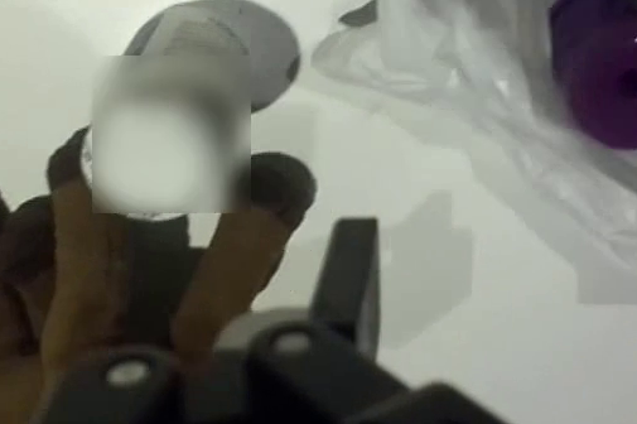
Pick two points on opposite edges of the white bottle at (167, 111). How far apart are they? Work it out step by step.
Actual size ~ 4.7 cm
Edges: (95, 105), (247, 118)
Size in pixels = sqrt((247 - 95)**2 + (118 - 105)**2) = 153 px
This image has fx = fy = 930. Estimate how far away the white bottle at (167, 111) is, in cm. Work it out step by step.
Distance from the camera = focal length * actual size / size in pixels = 930 * 4.7 / 153 = 28.6 cm
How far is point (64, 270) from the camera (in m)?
0.32
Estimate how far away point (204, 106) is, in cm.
28.1
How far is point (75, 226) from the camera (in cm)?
32.8
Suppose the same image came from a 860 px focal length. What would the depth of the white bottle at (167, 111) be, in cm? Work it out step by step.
Distance from the camera = focal length * actual size / size in pixels = 860 * 4.7 / 153 = 26.4 cm
